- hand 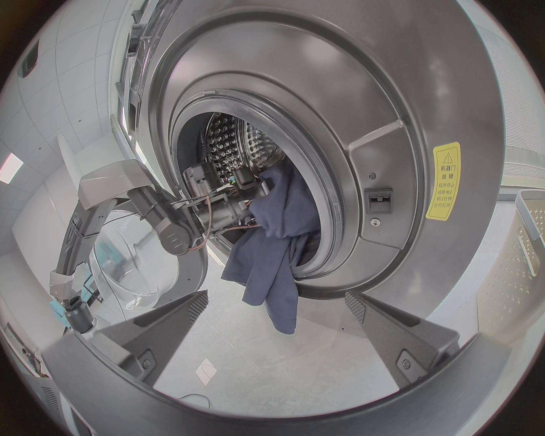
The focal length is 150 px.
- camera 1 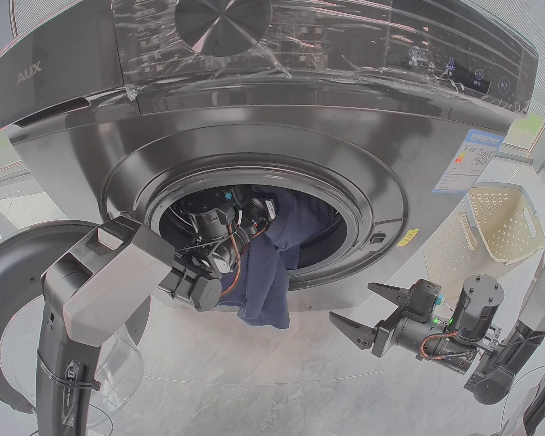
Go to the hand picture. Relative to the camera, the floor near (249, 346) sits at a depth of 0.42 meters.
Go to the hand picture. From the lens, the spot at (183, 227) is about 0.21 meters away.
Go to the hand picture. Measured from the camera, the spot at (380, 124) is 0.07 meters away.
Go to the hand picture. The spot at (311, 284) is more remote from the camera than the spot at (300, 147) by 0.15 meters.
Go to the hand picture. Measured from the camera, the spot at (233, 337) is 0.47 meters away.
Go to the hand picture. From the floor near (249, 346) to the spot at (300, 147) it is 0.62 meters.
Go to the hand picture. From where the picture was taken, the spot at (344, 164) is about 0.10 meters away.
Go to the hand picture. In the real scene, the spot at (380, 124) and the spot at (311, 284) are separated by 0.26 meters, point to point.
